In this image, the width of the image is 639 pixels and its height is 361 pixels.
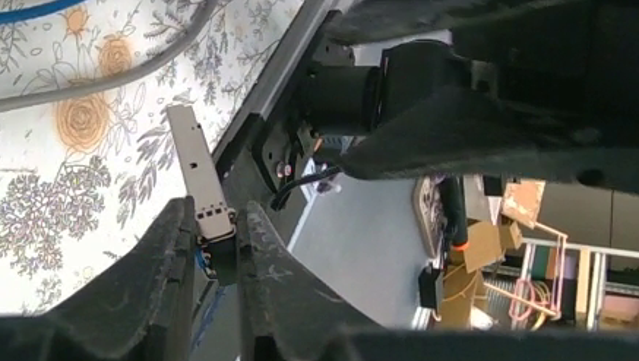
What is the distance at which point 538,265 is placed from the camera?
404.0cm

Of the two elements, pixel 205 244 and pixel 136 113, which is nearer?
pixel 205 244

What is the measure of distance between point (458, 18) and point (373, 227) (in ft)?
1.95

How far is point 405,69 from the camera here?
50.6cm

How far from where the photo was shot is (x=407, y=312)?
0.92m

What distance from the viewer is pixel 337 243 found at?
67.5 cm

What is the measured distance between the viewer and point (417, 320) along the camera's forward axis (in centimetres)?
97.1

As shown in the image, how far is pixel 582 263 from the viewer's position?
13.108ft

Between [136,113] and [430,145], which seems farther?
[136,113]

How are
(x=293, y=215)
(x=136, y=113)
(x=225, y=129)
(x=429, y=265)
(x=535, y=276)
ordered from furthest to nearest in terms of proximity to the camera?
(x=535, y=276), (x=429, y=265), (x=293, y=215), (x=225, y=129), (x=136, y=113)

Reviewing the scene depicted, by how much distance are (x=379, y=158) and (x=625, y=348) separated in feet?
0.58

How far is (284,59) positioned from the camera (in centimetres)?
54.3

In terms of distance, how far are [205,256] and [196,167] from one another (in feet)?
0.09

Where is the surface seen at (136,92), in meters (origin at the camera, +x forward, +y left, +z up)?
(0.377, 0.114, 0.054)

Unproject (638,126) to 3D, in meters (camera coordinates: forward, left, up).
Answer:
(0.223, -0.103, 0.018)

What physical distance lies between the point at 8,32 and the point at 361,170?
0.20m

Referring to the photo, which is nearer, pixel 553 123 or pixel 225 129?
pixel 553 123

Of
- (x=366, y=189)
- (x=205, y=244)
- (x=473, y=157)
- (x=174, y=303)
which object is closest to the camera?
(x=174, y=303)

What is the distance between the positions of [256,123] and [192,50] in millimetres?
99

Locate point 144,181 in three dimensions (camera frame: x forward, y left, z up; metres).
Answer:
(0.392, 0.113, -0.001)

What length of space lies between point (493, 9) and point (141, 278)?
139 mm

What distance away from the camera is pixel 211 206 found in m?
0.15

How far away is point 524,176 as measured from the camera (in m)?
0.22
